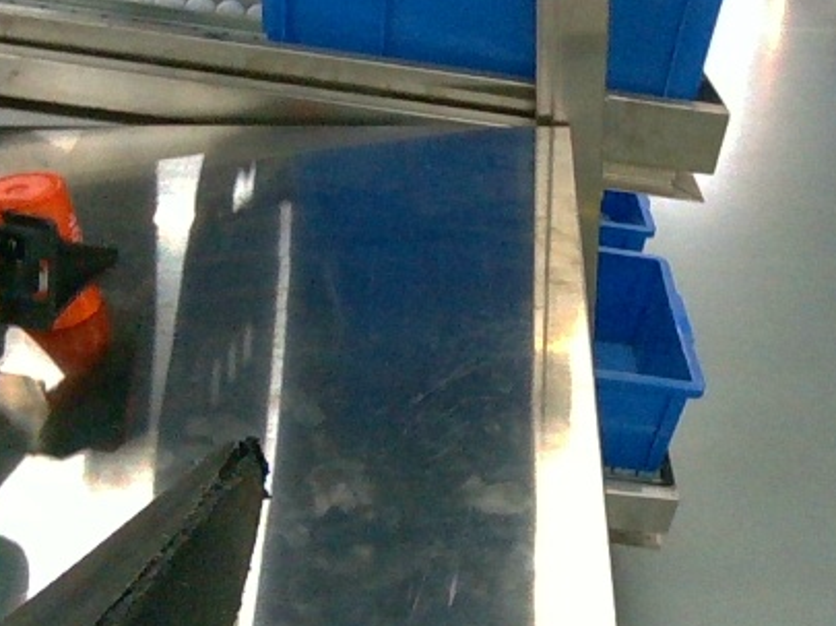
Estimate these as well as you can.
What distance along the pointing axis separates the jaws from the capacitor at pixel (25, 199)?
33 cm in the pointing direction.

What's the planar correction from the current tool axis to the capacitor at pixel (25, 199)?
It's 28 cm left and 12 cm down.

